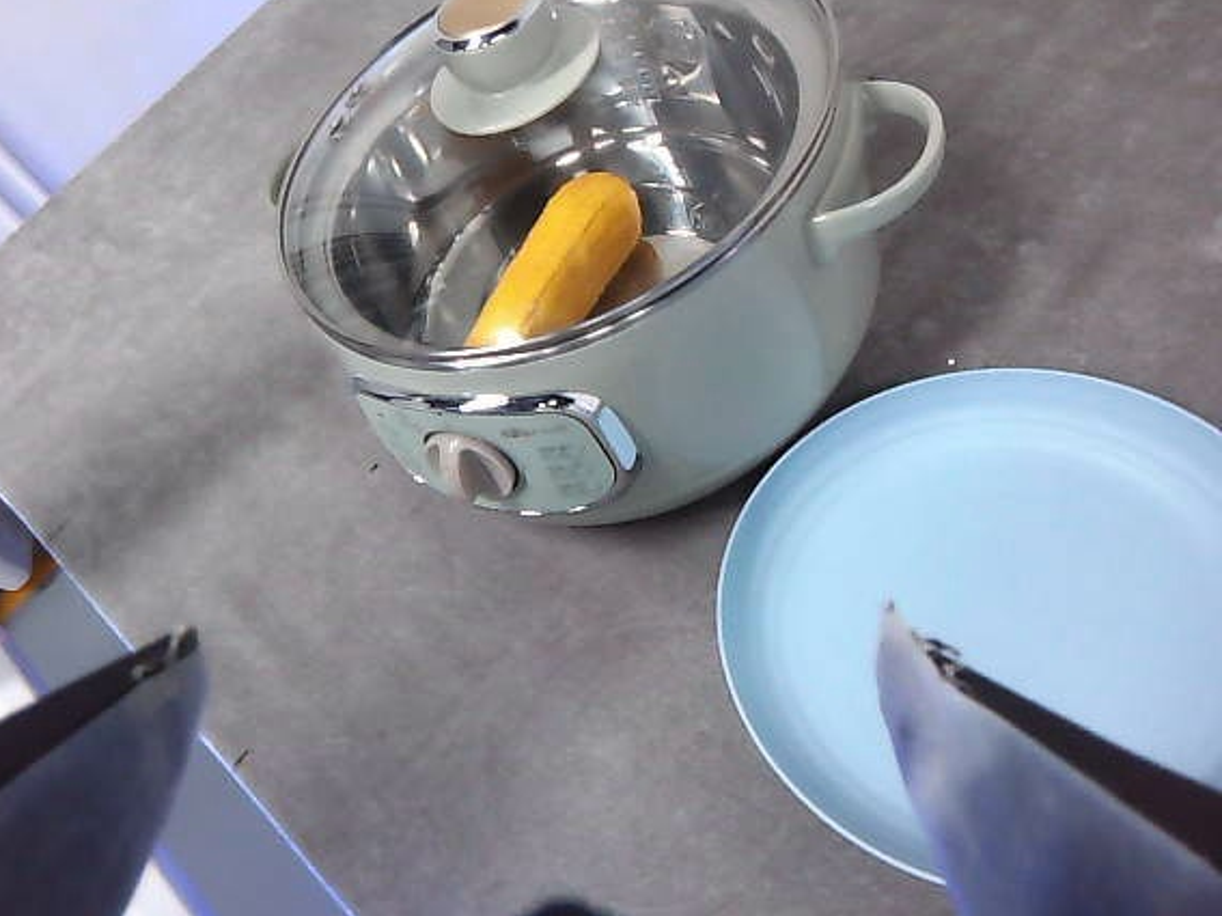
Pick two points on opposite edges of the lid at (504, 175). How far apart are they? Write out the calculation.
Real span ~ 23.2 cm
Edges: (293, 281), (829, 13)
Span in pixels = sqrt((829 - 293)**2 + (281 - 13)**2) = 599 px
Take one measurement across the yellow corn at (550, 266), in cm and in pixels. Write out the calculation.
Real span ~ 4.0 cm
Edges: (521, 248), (598, 296)
Span in pixels = sqrt((598 - 521)**2 + (296 - 248)**2) = 91 px
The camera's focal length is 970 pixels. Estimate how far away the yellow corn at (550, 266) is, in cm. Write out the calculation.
Distance = focal length * real span / span in pixels = 970 * 4.0 / 91 = 42.6 cm
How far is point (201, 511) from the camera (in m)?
0.546
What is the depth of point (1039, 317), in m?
0.423
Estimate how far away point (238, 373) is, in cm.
60.0
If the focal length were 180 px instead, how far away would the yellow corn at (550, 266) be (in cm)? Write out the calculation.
Distance = focal length * real span / span in pixels = 180 * 4.0 / 91 = 7.9 cm
